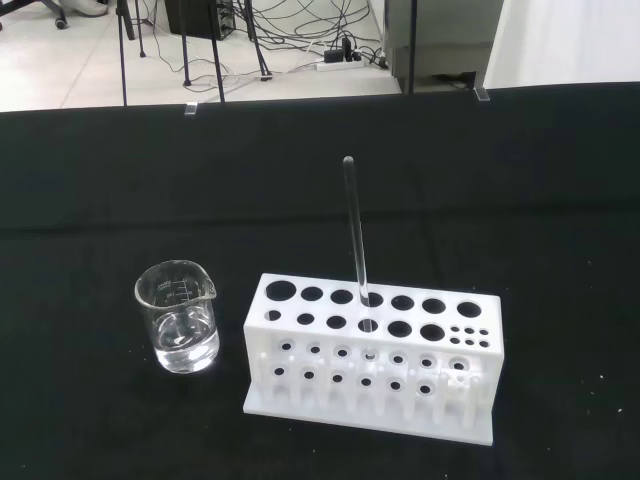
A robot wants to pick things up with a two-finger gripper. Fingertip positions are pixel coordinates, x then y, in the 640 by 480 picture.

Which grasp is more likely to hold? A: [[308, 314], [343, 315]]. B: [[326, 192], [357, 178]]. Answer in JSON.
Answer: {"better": "B", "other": "too_narrow"}

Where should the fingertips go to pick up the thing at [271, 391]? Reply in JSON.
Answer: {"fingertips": [[326, 198], [371, 199]]}

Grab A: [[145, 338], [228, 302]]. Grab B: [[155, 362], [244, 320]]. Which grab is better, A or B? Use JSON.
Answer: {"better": "A", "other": "misses"}

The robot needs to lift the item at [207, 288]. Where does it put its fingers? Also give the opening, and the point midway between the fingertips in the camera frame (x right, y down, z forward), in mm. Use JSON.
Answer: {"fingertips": [[130, 317], [223, 291]], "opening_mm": 90, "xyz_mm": [-141, 61, 596]}

